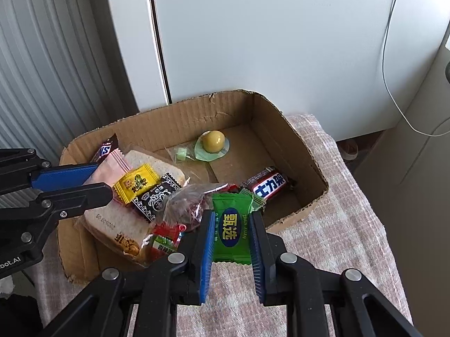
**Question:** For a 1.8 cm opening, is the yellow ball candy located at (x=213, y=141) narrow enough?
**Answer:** No.

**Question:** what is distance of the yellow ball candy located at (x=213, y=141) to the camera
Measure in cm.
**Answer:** 26.0 cm.

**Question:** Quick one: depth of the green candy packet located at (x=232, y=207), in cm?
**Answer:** 12.5 cm.

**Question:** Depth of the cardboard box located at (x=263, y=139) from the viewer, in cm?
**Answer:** 28.4 cm.

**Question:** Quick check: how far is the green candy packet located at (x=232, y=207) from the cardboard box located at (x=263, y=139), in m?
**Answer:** 0.175 m.

